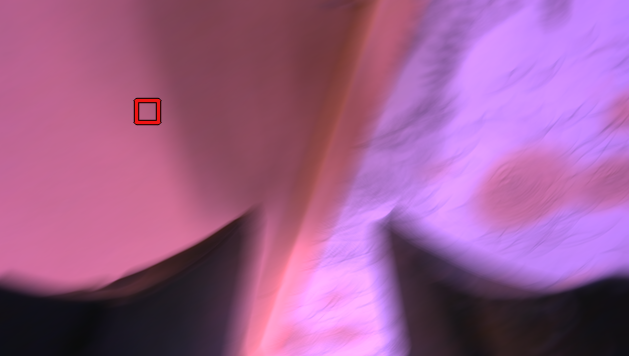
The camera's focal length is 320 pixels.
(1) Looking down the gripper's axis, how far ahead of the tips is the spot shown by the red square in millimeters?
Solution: 25 millimetres
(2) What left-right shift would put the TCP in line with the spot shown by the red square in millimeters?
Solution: left 70 millimetres
